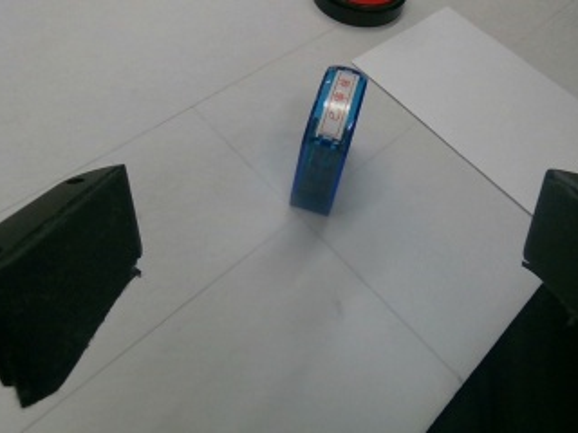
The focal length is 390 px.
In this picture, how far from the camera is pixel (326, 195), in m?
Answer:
Around 0.186 m.
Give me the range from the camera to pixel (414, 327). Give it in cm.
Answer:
17.7 cm from the camera.
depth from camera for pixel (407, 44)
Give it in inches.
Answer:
Pixel (407, 44) sits about 10.5 in away.
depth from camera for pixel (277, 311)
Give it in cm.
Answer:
Maybe 17.6 cm.
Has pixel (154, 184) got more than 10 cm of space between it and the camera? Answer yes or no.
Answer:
yes
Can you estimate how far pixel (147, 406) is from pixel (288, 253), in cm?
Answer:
Looks like 8.6 cm.
